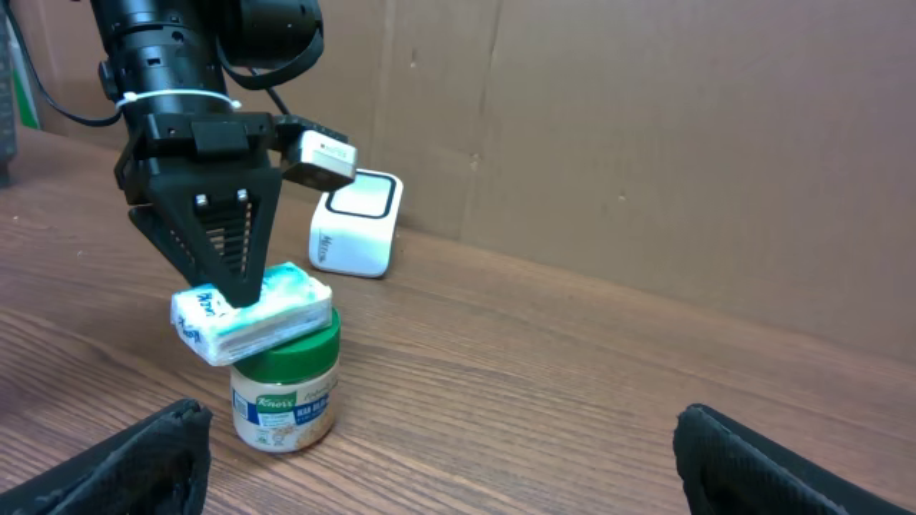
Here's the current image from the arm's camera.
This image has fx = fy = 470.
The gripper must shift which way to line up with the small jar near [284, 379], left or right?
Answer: Left.
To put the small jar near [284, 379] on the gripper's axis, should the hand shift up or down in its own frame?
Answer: Down.
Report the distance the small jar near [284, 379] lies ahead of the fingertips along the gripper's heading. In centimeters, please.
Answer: 13.8 cm.
